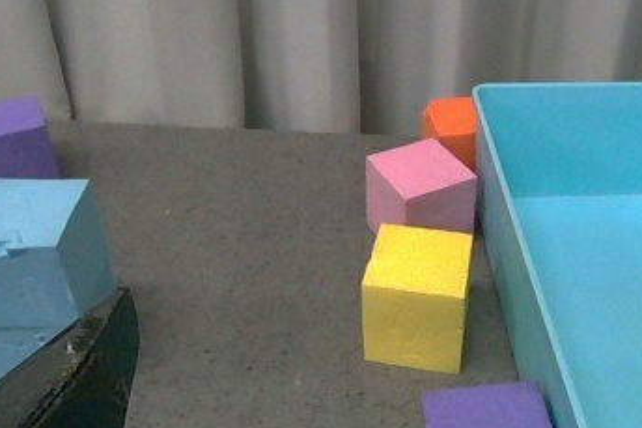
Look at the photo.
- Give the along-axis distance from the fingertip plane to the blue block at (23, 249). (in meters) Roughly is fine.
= 0.22
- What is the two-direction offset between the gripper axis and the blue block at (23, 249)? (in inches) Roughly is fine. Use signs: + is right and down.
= -7, 7
